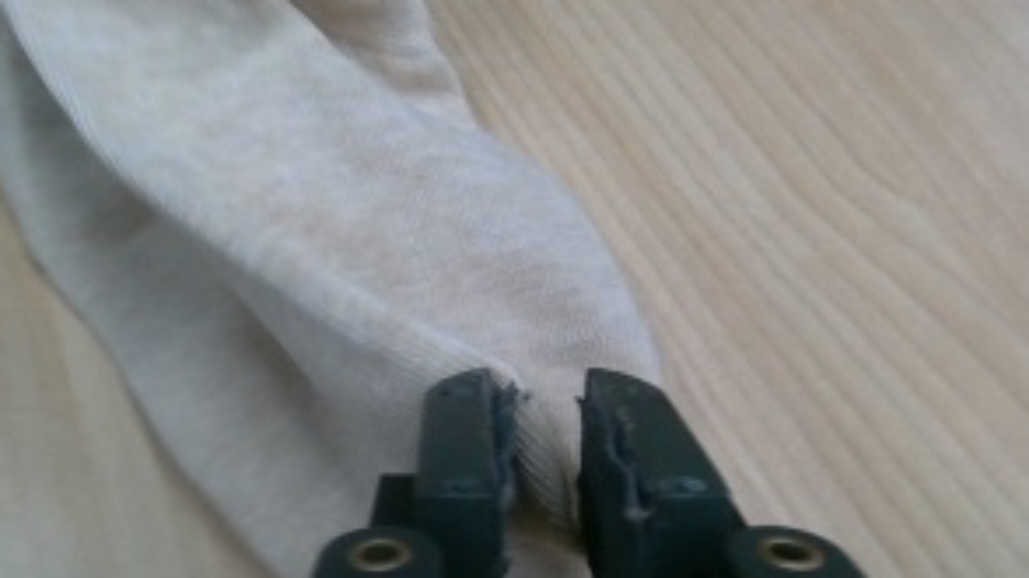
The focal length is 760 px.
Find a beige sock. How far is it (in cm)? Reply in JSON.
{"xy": [306, 250], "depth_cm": 11.4}
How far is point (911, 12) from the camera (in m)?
0.20
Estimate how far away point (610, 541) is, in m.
0.08
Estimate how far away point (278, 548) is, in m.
0.12
